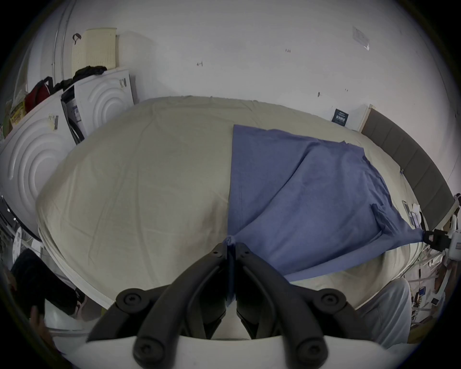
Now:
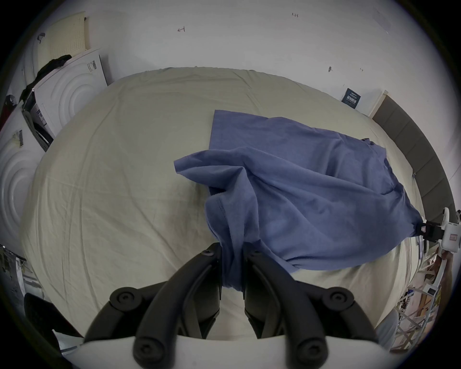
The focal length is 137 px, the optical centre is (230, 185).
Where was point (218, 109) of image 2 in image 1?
[236, 124]
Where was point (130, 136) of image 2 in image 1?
[177, 135]
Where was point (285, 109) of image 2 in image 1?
[279, 126]
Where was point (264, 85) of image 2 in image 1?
[264, 112]
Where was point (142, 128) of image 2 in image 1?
[186, 131]
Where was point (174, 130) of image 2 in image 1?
[209, 134]
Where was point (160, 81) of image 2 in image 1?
[187, 105]
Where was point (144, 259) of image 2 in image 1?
[195, 189]
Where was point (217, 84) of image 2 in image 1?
[231, 110]
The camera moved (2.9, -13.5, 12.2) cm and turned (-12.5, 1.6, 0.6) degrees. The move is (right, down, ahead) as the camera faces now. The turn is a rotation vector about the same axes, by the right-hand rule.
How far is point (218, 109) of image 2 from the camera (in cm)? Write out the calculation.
In image 1: (236, 124)
Lens distortion: too large to triangulate
Estimated depth: about 28.8 cm
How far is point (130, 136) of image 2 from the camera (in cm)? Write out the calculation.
In image 1: (177, 135)
Lens distortion: too large to triangulate
Estimated depth: about 22.4 cm
